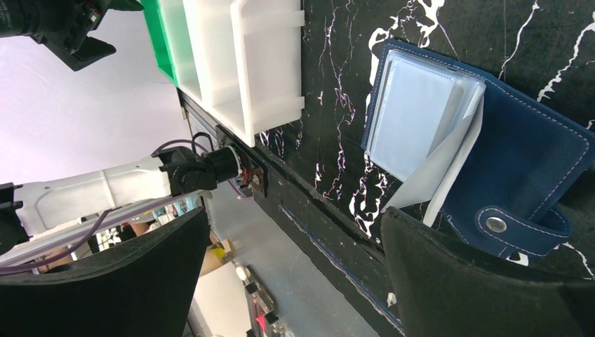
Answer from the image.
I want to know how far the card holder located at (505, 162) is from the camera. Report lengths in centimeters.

The depth of the card holder located at (505, 162) is 19.5 centimeters.

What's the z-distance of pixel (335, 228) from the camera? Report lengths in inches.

From the viewpoint of this photo, pixel (335, 228) is 16.2 inches away.

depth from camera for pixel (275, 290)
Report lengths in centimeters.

Measured from the camera, pixel (275, 290) is 73.9 centimeters away.

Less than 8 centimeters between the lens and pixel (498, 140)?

nope

